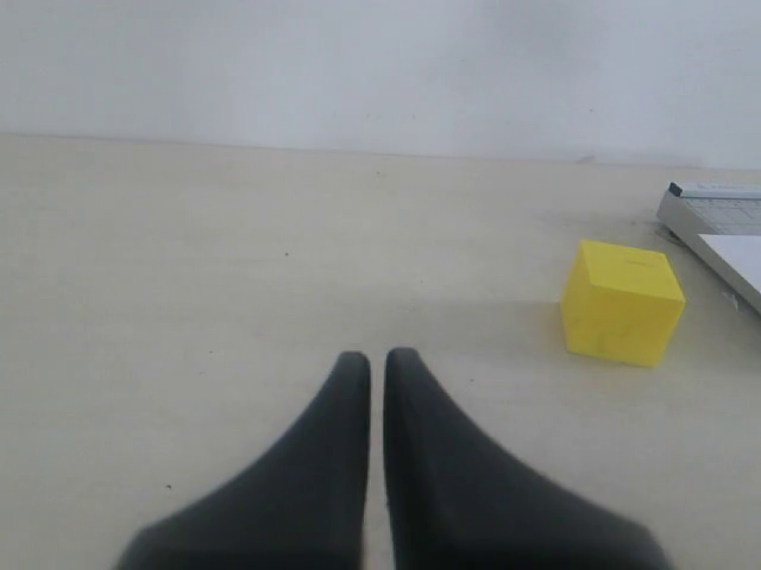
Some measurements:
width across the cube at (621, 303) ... 3 in
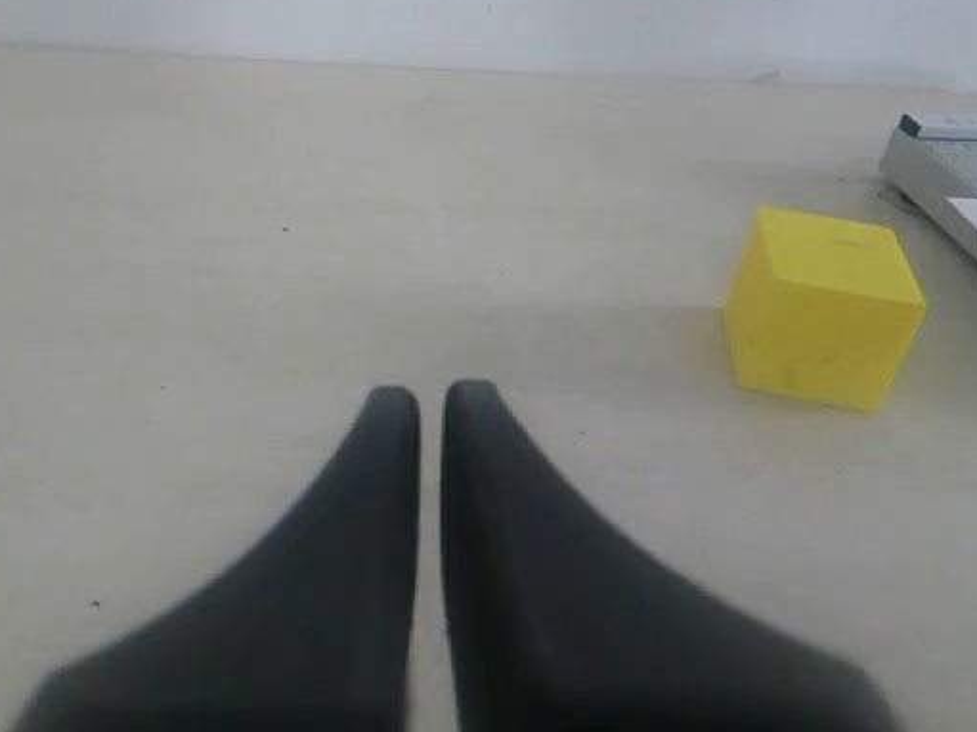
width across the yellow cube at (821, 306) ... 3 in
